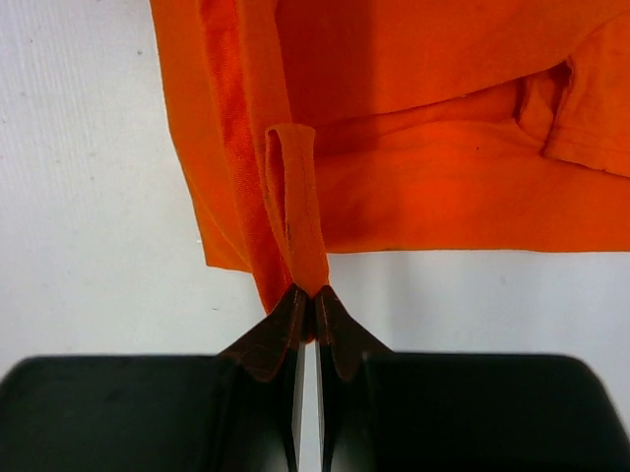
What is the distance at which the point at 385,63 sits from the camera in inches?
9.06

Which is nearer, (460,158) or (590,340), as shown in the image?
(460,158)

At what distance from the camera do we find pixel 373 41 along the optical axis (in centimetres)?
22.9

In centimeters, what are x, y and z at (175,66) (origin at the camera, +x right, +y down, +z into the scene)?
(-7.3, -9.0, 20.6)

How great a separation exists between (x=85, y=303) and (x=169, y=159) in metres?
0.134

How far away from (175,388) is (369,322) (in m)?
0.262

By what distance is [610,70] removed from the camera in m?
0.217

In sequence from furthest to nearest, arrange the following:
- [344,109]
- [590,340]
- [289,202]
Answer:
[590,340] > [344,109] > [289,202]

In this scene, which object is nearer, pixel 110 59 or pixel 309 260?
pixel 309 260

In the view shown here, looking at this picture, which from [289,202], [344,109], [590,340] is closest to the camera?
[289,202]

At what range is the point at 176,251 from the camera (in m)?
0.281

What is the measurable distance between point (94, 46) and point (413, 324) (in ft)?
0.943

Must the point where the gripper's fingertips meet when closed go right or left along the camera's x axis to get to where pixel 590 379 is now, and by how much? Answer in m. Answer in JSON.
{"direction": "right", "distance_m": 0.023}

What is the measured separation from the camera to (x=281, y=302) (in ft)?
0.380

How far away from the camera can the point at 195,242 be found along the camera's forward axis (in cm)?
27.8

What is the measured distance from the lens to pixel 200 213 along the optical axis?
263mm

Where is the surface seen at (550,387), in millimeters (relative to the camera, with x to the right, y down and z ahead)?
(19, 12, 31)

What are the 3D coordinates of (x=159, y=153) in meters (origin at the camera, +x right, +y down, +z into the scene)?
(-0.104, -0.055, 0.264)

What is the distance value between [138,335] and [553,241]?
308 mm

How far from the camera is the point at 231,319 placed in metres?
0.291

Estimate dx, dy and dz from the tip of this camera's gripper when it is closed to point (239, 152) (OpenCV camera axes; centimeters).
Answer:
(-2.8, -5.2, 0.1)

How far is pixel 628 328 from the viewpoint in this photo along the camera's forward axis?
0.880 ft

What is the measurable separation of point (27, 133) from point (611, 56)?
0.372 meters

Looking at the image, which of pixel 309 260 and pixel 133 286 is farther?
pixel 133 286

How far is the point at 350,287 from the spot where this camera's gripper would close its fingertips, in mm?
133

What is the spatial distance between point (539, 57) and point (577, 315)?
0.175m

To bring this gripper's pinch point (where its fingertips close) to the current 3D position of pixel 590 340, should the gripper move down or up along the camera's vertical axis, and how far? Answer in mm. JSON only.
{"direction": "down", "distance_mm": 55}
